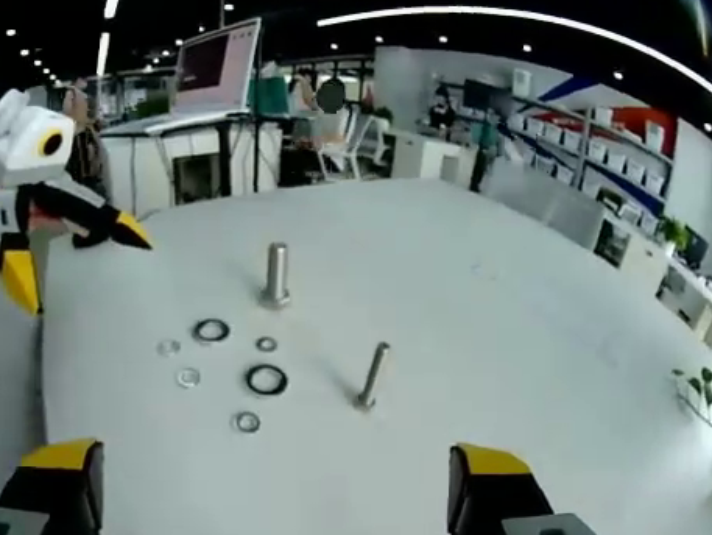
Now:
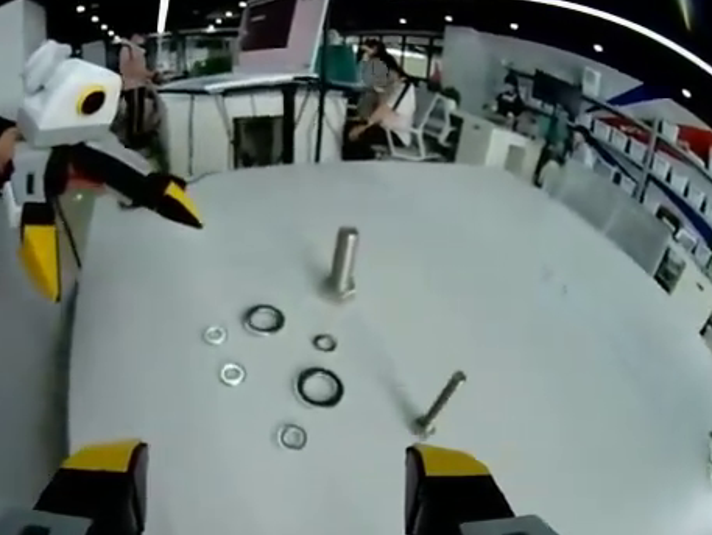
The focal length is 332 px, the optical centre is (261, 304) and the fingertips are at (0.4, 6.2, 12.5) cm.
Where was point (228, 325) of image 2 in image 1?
[180, 338]
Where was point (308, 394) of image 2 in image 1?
[256, 386]
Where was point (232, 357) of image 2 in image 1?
[187, 364]
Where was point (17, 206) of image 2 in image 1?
out of view
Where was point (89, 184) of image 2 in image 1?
[48, 221]
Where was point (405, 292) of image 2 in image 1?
[337, 295]
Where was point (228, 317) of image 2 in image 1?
[180, 332]
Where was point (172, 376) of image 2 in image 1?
[134, 385]
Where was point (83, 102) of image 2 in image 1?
[44, 144]
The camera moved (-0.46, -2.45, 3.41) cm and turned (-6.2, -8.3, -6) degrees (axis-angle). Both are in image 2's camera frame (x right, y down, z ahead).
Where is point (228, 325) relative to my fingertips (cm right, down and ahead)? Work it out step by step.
Same point in image 1: (180, 338)
Lens distortion: small
With the camera's turn undone = (180, 338) rotated by (6.2, 8.3, 6) degrees = (229, 296)
Parallax in y = 296 - 325 = -29 px
Pixels from centre = 296 - 304 = -8 px
Depth = (focal length · move down - pixels from centre · move ahead) / parallax = (332 · (-2.45) - (-8) · 3.41) / (-29) = (-813.4 - (-27.28)) / (-29) = -786.12 / (-29) = 27.1 cm
Right of the camera = (x - centre x) · depth / focal length = (228 - 261) · 27.1 / 332 = -2.7 cm
Down from the camera = (y - centre y) · depth / focal length = (325 - 304) · 27.1 / 332 = 1.7 cm
Offset = (right, down, depth) - fingertips = (-2.7, 1.7, 27.1) - (0.4, 6.2, 12.5) = (-3.1, -4.5, 14.6) cm
Would the fingertips close on that exact spot? no
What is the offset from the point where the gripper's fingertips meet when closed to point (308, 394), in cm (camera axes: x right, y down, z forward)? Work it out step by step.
Same point in image 1: (256, 386)
Lens distortion: small
With the camera's turn undone = (256, 386) rotated by (6.2, 8.3, 6) degrees = (297, 351)
Parallax in y = 351 - 394 = -43 px
Pixels from centre = 351 - 304 = 47 px
Depth = (focal length · move down - pixels from centre · move ahead) / parallax = (332 · (-2.45) - 47 · 3.41) / (-43) = (-813.4 - 160.27) / (-43) = -973.67 / (-43) = 22.6 cm
Right of the camera ≈ 3.3 cm
Down from the camera ≈ 6.3 cm
Offset = (right, down, depth) - fingertips = (3.3, 6.3, 22.6) - (0.4, 6.2, 12.5) = (2.9, 0.1, 10.1) cm
Would the fingertips close on that exact spot? no
